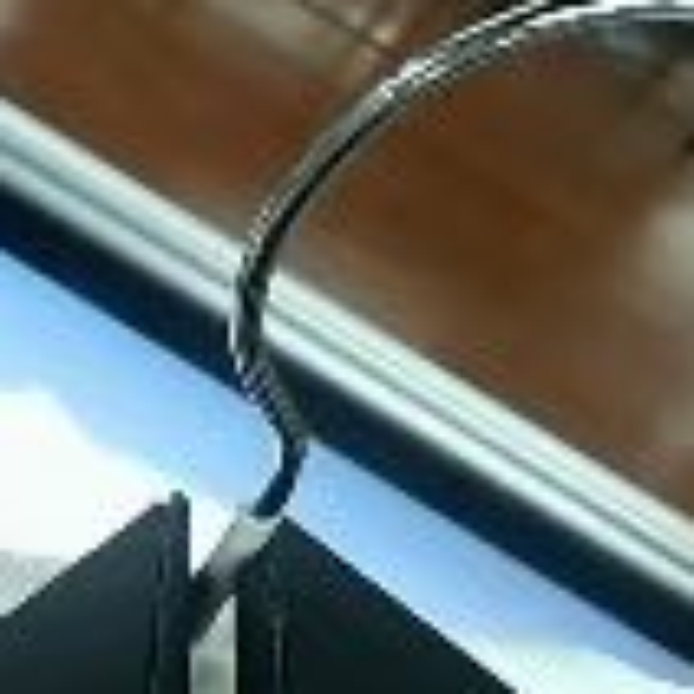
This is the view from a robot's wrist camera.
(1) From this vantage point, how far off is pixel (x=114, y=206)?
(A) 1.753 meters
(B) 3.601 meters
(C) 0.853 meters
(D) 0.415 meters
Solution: C
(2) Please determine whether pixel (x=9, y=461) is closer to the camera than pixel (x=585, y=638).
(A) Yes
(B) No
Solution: A
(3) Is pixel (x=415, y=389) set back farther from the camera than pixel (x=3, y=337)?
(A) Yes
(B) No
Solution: A
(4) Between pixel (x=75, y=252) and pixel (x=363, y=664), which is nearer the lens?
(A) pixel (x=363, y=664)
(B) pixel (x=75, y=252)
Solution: A
